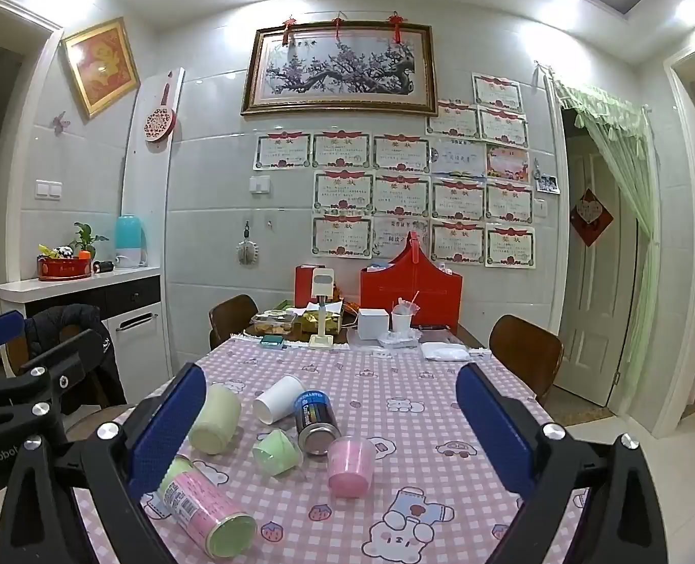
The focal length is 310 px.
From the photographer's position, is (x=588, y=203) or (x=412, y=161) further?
(x=588, y=203)

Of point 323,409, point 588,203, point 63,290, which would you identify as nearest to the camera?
point 323,409

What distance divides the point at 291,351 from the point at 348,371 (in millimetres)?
207

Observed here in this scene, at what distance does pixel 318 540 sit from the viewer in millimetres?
264

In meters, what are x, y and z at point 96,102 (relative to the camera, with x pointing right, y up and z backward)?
(-1.310, 0.954, -1.048)

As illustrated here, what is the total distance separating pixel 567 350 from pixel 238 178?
253.6 centimetres

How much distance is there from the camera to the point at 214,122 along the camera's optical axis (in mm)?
1392

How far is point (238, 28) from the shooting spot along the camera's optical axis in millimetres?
1303

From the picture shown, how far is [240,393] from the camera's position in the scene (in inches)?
23.99

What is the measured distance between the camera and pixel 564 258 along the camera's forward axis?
1.34 meters

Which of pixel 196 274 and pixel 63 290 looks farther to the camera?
pixel 196 274

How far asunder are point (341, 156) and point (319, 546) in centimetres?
142.2

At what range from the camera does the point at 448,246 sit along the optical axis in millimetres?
1391

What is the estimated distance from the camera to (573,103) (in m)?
1.19

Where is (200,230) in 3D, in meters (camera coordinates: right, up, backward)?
(-0.747, 0.265, -1.470)

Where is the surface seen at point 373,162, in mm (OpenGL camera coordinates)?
(122, 549, -1370)

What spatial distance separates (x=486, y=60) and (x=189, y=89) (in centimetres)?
165.3

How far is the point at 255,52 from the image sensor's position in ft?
4.27

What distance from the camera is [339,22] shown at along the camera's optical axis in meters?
1.24

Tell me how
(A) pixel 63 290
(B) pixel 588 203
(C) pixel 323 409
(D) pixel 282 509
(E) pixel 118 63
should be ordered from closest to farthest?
1. (D) pixel 282 509
2. (C) pixel 323 409
3. (A) pixel 63 290
4. (E) pixel 118 63
5. (B) pixel 588 203

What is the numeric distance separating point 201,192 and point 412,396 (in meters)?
1.39

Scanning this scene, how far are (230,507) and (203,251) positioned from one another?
1441 mm
